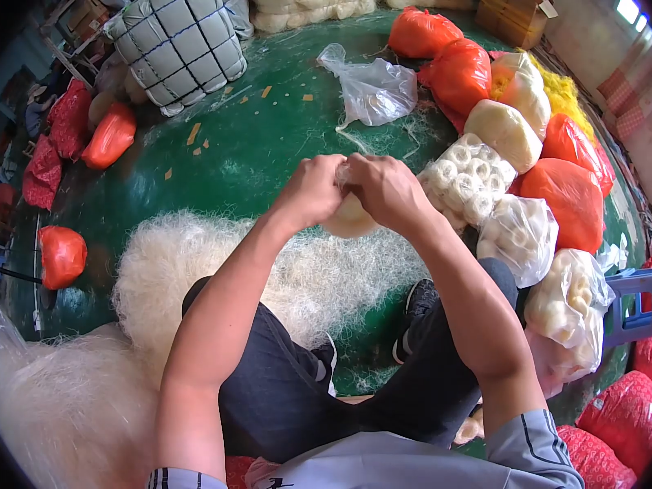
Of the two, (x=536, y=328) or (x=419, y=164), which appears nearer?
(x=536, y=328)

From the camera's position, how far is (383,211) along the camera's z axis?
288 mm

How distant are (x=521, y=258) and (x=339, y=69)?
117.3cm

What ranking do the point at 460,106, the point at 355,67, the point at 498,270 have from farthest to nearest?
the point at 355,67 → the point at 460,106 → the point at 498,270

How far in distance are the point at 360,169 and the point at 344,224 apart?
10.4 cm

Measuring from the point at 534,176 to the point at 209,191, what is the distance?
1.37 metres

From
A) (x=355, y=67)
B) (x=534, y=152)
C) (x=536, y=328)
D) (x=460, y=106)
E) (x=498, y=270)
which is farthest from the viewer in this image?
(x=355, y=67)

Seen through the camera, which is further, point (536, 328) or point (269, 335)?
point (536, 328)

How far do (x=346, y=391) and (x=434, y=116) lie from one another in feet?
3.91

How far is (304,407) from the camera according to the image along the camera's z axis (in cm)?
36.1

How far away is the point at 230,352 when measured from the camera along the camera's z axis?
27.0cm

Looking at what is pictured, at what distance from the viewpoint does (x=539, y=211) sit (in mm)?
593

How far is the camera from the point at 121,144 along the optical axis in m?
1.05

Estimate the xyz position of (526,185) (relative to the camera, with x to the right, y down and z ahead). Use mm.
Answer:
(837, -252, 778)

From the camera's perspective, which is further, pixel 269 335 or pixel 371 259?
pixel 371 259

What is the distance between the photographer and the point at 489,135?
2.492 ft

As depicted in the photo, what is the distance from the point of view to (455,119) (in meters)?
0.92

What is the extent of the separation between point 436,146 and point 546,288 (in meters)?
0.72

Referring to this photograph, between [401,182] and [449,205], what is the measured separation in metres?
0.62

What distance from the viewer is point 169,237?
2.184 feet

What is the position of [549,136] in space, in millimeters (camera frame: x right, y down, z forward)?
(1017, -498, 715)

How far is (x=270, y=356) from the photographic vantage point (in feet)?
1.14

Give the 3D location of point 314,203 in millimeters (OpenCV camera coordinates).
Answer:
(-14, -48, 288)
